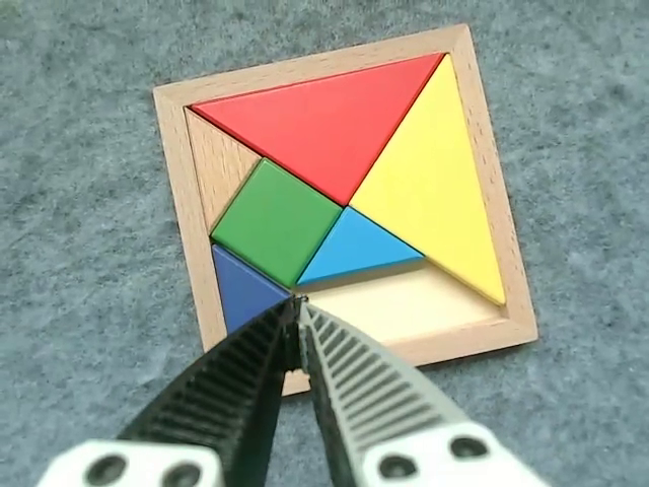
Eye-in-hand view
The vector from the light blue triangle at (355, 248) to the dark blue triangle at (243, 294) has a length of 44 millimetres.
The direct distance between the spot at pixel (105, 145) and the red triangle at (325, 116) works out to 86 millimetres.
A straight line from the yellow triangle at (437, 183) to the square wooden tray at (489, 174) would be 19 millimetres long.
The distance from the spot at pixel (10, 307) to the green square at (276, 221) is 109 millimetres.
